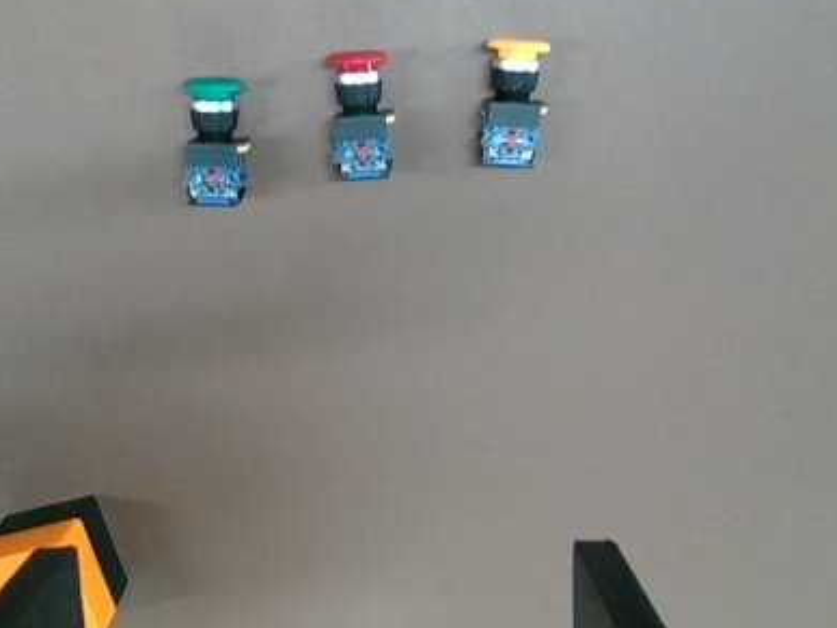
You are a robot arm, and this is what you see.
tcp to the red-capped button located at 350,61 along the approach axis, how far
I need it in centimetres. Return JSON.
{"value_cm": 35.8}
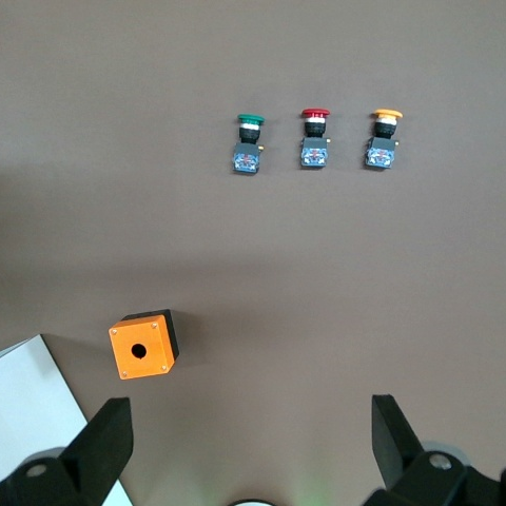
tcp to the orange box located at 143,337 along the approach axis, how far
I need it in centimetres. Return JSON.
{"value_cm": 39.9}
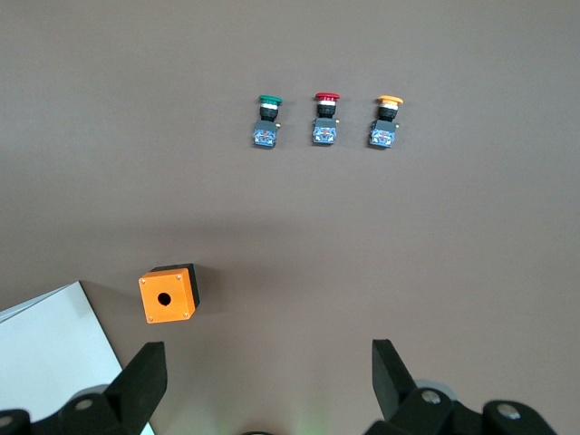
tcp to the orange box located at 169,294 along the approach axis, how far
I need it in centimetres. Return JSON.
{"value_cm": 38.8}
